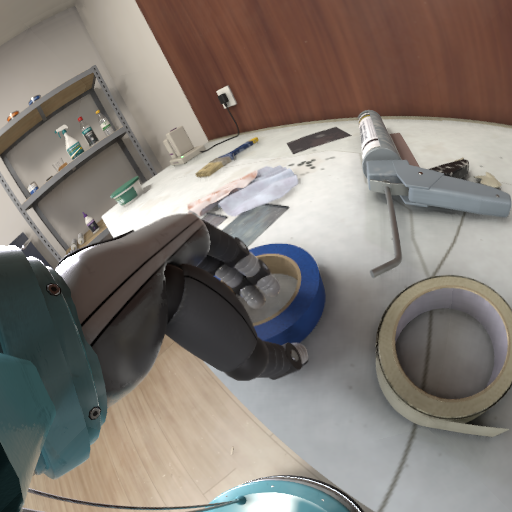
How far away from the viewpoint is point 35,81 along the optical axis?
106.1cm

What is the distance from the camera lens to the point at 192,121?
118.0cm

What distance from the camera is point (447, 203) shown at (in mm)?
199

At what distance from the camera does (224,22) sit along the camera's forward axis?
571 millimetres

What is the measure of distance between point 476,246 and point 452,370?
0.123 m

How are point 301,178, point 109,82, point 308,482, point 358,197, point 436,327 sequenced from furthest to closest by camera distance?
1. point 109,82
2. point 308,482
3. point 301,178
4. point 358,197
5. point 436,327

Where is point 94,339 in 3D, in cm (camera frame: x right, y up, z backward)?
(-3.8, -2.0, -4.9)

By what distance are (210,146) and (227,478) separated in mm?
1342

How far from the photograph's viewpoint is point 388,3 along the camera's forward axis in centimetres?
27.8

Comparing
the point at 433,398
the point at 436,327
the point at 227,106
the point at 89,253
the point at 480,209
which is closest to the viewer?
the point at 89,253

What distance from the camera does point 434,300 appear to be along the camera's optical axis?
0.145 m

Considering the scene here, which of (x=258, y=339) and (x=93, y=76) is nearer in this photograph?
(x=258, y=339)

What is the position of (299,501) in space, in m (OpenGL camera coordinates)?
(0.099, -0.560, -0.372)

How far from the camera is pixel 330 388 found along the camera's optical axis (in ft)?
0.480

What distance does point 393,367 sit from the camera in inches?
4.60

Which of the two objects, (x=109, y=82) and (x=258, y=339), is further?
(x=109, y=82)

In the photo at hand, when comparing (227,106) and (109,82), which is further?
(109,82)

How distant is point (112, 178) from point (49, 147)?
2.035ft

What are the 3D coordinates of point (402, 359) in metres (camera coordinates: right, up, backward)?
(0.098, -0.069, -0.138)

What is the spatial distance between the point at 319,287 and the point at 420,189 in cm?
14.9

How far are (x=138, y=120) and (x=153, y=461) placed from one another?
7.361ft

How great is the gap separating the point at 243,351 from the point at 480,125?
602mm

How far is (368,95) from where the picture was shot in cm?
49.5
